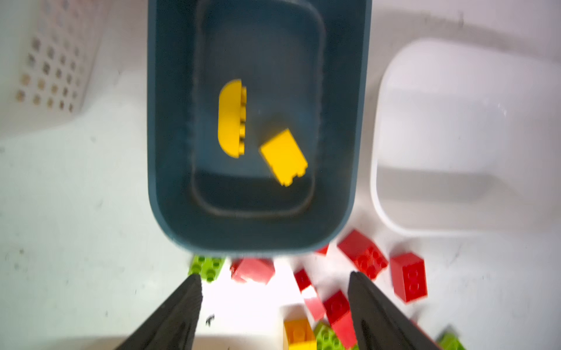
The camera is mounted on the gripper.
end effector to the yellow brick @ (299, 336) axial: 5.8 centimetres
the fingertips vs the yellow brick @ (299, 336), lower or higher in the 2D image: Higher
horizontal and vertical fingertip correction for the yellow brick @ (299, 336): Right by 2.5 centimetres and down by 16.9 centimetres
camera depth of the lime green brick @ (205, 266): 21.0 centimetres
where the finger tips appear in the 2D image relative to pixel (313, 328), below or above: Above
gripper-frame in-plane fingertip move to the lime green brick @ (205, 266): Left by 7.7 centimetres and down by 9.1 centimetres
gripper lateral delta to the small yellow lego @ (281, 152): Right by 0.4 centimetres
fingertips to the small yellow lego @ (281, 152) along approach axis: 11.3 centimetres
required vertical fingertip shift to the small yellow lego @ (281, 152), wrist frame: Up by 2.0 centimetres
